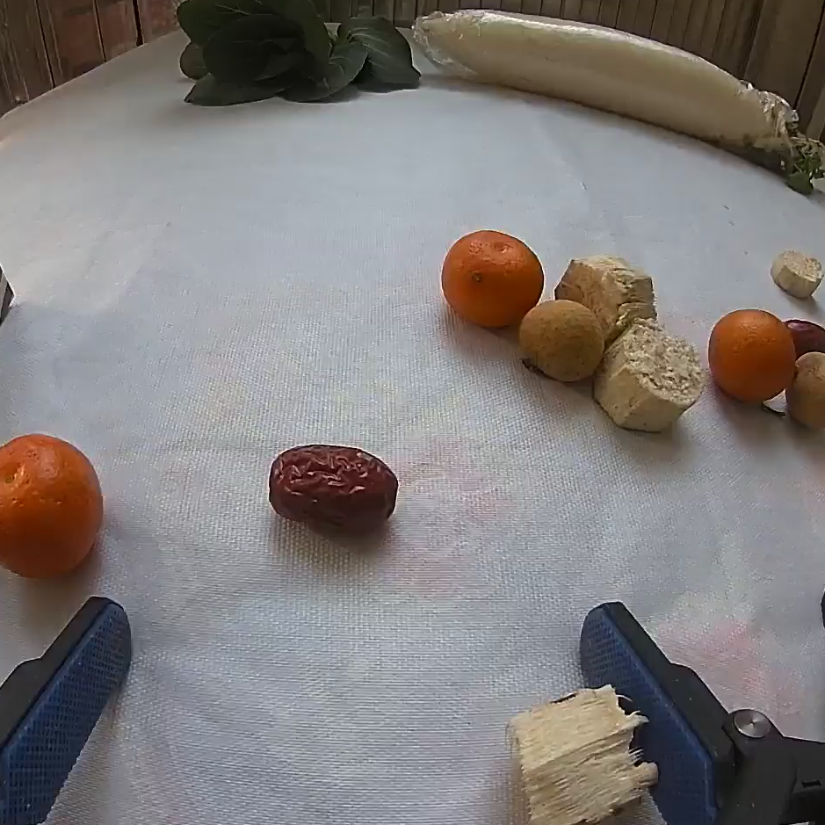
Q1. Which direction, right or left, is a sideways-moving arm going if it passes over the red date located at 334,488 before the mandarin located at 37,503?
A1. Left

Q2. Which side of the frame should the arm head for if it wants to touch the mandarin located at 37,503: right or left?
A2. Left

